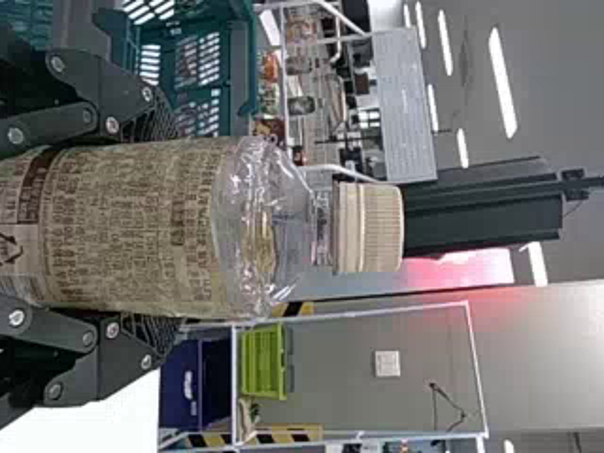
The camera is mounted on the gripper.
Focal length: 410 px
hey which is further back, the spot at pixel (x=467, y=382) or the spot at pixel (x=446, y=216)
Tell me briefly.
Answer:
Looks like the spot at pixel (x=467, y=382).
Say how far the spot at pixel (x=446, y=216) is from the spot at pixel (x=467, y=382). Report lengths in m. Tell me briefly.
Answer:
0.99 m
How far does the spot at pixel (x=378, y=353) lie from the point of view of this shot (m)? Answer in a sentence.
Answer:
That's 2.11 m.
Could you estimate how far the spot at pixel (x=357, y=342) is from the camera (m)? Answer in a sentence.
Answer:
The spot at pixel (x=357, y=342) sits about 2.15 m away.
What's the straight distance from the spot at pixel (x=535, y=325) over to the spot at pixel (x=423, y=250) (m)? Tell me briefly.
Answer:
Close to 0.92 m.
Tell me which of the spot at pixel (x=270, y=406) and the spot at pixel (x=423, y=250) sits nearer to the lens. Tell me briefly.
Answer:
Should be the spot at pixel (x=423, y=250).
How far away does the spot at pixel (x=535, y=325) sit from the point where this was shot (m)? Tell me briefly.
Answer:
Approximately 1.99 m.
